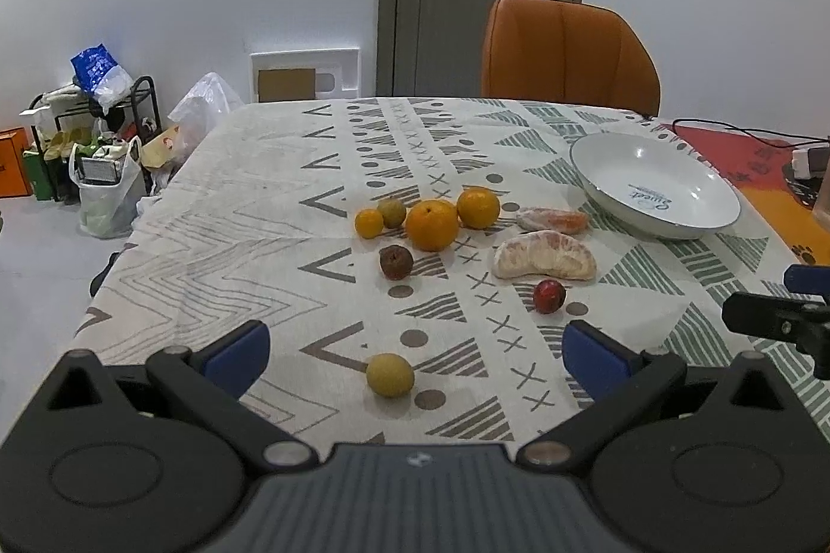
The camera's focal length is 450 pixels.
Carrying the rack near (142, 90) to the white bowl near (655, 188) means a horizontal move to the right in the frame.
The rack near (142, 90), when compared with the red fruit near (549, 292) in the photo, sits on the left.
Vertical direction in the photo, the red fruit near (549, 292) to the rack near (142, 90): up.
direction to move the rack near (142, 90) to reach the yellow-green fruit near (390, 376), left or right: right
